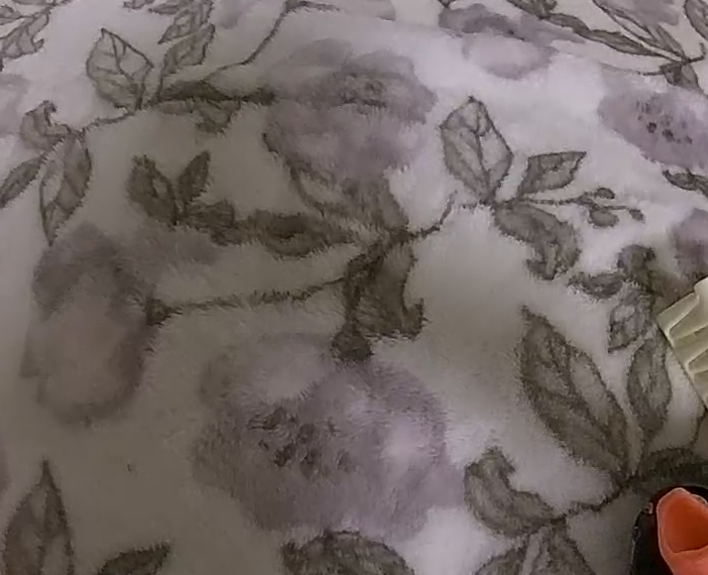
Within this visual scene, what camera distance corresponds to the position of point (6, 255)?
0.627 ft

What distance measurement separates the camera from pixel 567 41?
255mm

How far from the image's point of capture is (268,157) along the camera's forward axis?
0.211 m

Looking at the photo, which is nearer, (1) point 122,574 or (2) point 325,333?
(1) point 122,574

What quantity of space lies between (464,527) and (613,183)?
0.454 feet

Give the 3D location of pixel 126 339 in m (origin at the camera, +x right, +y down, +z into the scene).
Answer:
(-0.069, 0.014, 0.179)

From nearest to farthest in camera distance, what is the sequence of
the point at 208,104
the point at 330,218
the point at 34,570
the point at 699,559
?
the point at 699,559 < the point at 34,570 < the point at 330,218 < the point at 208,104

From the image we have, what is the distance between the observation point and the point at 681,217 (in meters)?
0.212

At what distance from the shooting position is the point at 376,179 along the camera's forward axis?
0.686 ft

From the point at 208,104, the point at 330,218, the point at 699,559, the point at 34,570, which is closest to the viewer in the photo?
the point at 699,559

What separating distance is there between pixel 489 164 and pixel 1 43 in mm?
227

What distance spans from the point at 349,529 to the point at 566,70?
189mm

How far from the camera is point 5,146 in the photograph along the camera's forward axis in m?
0.213

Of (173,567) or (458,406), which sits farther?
(458,406)

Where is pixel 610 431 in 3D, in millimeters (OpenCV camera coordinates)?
(78, 42, 174)

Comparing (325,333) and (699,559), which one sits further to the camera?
(325,333)

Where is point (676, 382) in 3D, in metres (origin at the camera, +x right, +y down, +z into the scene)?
(0.106, 0.028, 0.182)

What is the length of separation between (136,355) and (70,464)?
38 millimetres

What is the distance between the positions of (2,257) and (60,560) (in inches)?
4.09

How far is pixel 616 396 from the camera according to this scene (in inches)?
7.04

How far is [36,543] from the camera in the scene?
15.0 cm

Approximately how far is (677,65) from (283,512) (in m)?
0.263

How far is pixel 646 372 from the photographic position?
7.22 inches
